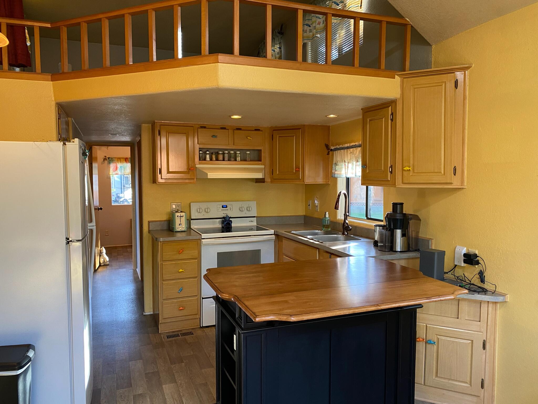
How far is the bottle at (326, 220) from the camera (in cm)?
433.3
